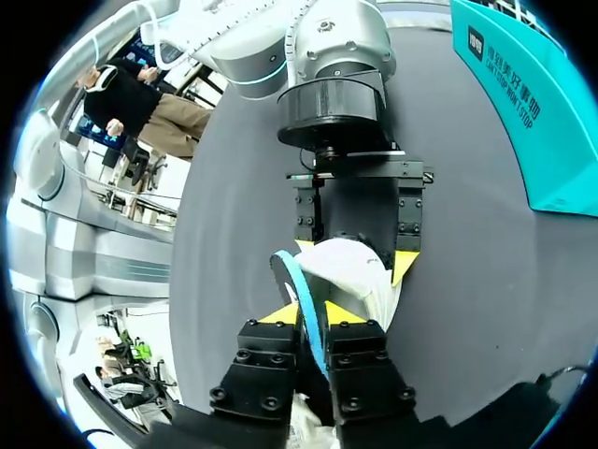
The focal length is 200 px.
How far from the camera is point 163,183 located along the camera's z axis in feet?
7.555

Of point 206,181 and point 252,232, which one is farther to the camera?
point 206,181

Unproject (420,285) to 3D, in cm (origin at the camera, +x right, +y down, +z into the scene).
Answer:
(11.0, 5.7, 17.4)

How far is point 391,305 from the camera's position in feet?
0.516

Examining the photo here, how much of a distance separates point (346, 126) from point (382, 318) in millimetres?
130

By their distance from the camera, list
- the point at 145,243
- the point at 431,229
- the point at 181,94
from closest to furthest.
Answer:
the point at 431,229
the point at 145,243
the point at 181,94

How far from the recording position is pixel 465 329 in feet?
0.460

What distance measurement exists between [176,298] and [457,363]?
1.685 ft

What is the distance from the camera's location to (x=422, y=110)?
0.205 meters

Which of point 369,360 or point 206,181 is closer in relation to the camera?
point 369,360

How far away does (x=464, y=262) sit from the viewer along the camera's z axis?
6.20 inches

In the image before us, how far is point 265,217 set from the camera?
0.891 feet

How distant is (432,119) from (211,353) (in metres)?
0.515

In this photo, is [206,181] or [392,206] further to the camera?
[206,181]

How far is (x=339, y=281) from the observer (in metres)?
0.111

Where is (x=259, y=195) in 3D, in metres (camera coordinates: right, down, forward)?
(-0.082, -0.052, 0.286)

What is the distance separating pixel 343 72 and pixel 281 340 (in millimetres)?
182

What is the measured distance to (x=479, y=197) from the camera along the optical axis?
0.523ft

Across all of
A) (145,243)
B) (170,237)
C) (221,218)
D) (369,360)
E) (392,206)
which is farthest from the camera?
(170,237)

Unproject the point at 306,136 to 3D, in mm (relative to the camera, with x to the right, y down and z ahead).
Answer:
(-4, -53, 101)

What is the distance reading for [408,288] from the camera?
7.04 inches

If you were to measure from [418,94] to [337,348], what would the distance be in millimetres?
322

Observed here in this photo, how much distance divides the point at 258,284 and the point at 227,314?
0.283 feet
